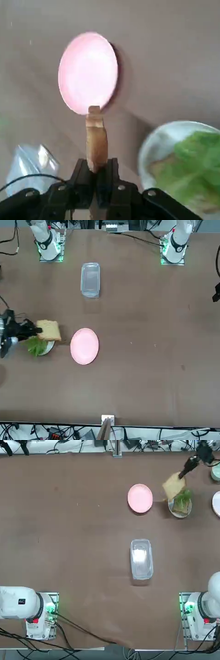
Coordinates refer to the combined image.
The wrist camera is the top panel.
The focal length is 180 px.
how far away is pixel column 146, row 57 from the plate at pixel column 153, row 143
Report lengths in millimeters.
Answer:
approximately 178 mm
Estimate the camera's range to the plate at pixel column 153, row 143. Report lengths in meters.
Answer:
approximately 0.351 m
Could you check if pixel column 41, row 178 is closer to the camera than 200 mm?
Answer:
no
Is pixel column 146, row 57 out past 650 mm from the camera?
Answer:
no
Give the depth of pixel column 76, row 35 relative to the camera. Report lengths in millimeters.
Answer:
approximately 496 mm
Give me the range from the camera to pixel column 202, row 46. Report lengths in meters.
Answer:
approximately 0.309 m
